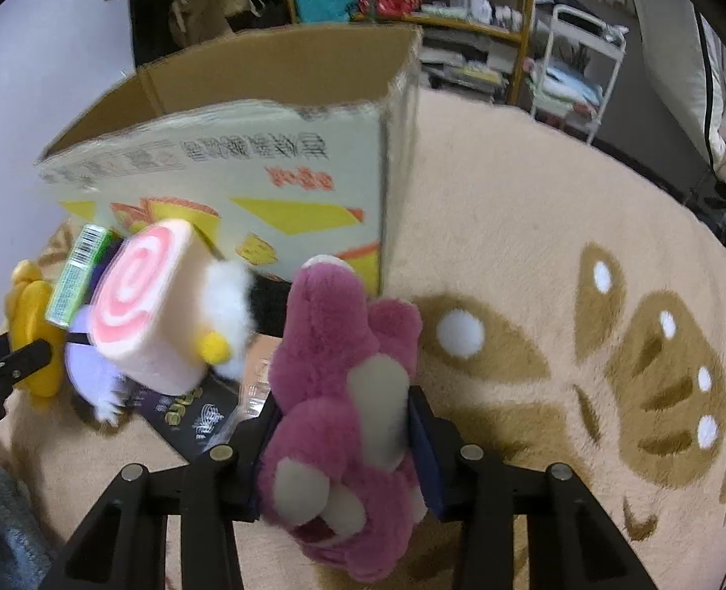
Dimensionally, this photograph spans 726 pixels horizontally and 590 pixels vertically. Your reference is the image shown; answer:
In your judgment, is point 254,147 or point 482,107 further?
point 482,107

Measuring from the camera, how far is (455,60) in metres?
0.715

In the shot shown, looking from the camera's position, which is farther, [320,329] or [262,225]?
[262,225]

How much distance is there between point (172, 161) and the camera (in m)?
0.102

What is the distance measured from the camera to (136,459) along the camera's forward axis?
0.136 metres

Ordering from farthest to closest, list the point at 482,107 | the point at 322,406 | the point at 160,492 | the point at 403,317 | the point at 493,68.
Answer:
1. the point at 493,68
2. the point at 482,107
3. the point at 403,317
4. the point at 322,406
5. the point at 160,492

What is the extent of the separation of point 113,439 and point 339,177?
21.3 centimetres

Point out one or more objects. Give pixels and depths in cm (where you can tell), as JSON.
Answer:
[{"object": "patterned rug", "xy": [574, 231], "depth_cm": 19.9}, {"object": "pink plush bear", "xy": [342, 362], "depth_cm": 10.1}, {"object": "white cart", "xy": [574, 55]}]

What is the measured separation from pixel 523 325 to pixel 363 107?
147 millimetres

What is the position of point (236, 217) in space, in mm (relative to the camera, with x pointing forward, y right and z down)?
(131, -57, -36)

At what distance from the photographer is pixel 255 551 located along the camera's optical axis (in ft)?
0.373

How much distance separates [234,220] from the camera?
0.134 metres

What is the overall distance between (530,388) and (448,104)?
1.009 ft

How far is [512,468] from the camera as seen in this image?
69 mm

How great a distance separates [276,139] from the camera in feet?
0.292

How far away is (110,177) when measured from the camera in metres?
0.113

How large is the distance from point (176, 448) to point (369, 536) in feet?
0.356

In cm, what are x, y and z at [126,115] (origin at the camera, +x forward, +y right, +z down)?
(18.1, -20.4, -16.6)
